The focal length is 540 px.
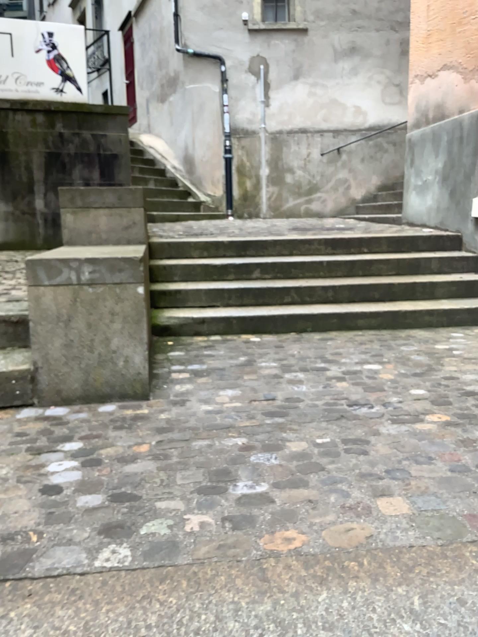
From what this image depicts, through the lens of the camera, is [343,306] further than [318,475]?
Yes

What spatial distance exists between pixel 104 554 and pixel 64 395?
1166 millimetres

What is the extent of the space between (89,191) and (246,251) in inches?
63.5

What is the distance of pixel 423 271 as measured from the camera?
436 centimetres

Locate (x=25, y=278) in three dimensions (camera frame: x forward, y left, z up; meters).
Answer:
(2.33, 0.93, 0.14)

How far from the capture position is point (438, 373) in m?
2.76

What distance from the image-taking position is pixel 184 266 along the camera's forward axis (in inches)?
168

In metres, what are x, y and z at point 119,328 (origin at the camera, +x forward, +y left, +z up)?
(2.39, 0.53, -0.08)

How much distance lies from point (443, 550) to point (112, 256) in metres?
1.67

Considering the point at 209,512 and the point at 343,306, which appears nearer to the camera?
the point at 209,512

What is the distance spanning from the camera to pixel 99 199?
10.6 ft

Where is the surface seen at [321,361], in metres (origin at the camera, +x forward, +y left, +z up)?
(3.05, -0.47, -0.28)

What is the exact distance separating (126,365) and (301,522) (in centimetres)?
122

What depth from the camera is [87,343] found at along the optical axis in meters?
2.38

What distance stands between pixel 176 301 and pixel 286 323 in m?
0.82

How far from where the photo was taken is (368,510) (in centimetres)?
152

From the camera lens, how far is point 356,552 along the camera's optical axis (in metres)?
1.34

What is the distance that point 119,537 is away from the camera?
4.63 ft

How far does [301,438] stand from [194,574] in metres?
0.84

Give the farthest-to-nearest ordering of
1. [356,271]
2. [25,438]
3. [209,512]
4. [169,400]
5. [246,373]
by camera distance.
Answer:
[356,271], [246,373], [169,400], [25,438], [209,512]

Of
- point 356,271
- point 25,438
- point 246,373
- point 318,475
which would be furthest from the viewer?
point 356,271

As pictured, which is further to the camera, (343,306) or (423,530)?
(343,306)

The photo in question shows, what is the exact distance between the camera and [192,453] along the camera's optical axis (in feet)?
6.23
